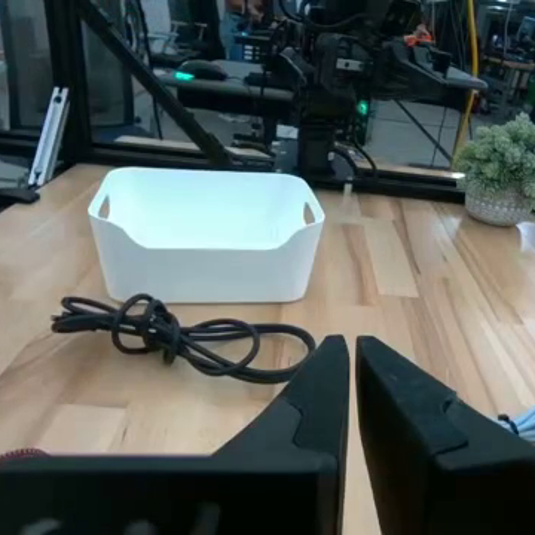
1. Estimate how much forward motion is left before the fingertips draw level with the white bin @ (205, 257). (Unit: cm) Format: JSON
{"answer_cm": 27.9}
2. Need the left-right offset of the white bin @ (205, 257) wrt the fingertips. (Unit: cm) Format: JSON Use signs: + is right.
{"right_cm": -9.8}
